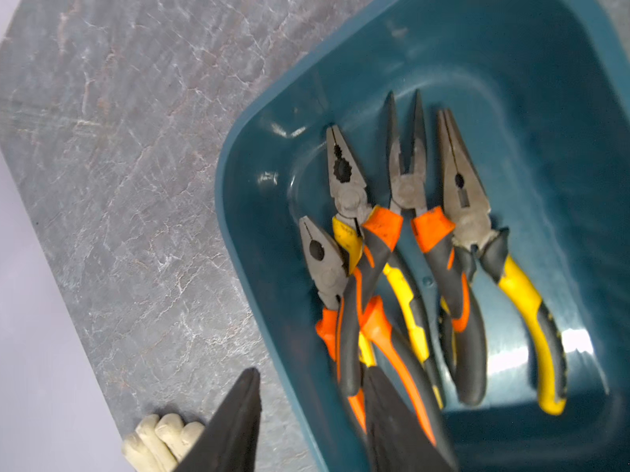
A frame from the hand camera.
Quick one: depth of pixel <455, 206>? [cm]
14.5
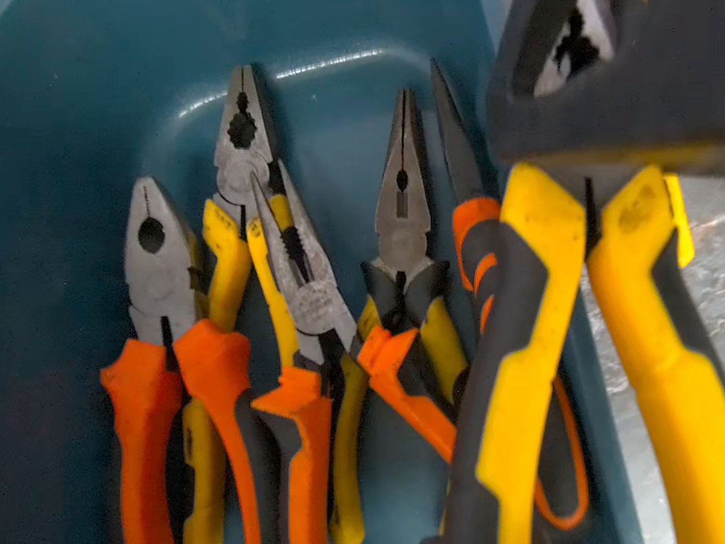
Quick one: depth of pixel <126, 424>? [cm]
17.2
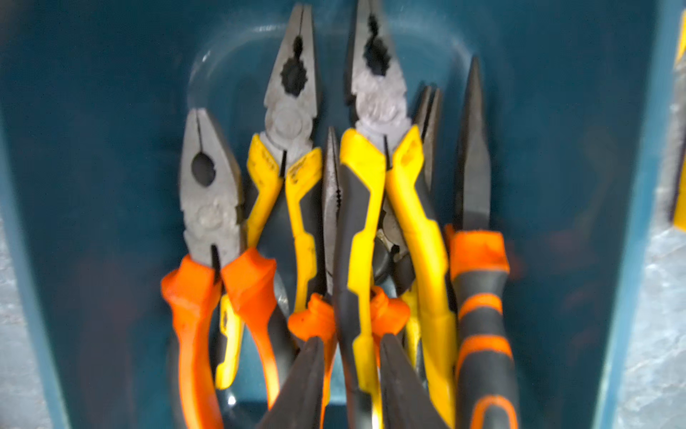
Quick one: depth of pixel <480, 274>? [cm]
8.2
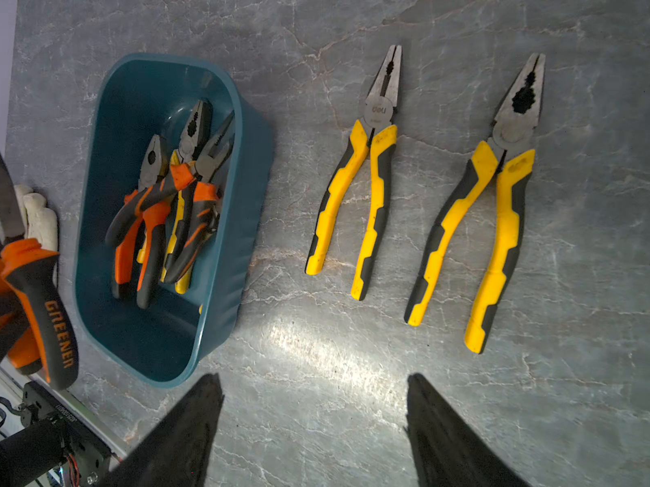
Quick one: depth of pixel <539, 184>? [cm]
18.6
